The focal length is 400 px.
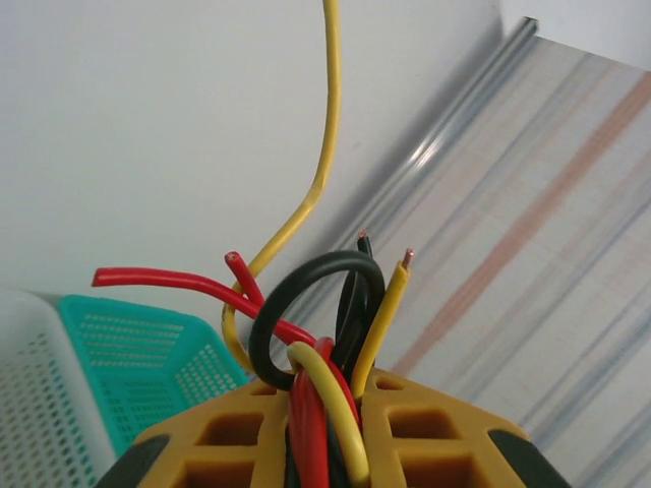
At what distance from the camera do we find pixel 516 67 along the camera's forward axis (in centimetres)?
80.6

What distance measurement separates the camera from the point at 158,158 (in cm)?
54.8

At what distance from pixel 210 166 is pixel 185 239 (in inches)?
5.31

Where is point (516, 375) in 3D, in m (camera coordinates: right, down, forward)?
(0.319, 0.220, 0.643)

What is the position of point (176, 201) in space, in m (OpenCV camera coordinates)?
(-0.222, -0.061, 0.605)

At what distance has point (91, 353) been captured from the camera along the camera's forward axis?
54.2 cm

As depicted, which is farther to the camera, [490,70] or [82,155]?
[490,70]

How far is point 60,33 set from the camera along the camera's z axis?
1.336 ft

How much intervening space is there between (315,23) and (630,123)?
1.840 feet

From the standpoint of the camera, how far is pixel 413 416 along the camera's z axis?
0.071 m

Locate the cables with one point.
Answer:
(308, 407)

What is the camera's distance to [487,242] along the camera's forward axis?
0.730m

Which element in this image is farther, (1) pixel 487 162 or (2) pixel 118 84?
(1) pixel 487 162

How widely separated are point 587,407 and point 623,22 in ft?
3.873

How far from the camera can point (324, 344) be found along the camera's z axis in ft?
0.259

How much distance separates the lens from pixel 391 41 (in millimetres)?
691

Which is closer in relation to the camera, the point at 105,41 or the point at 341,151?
the point at 105,41
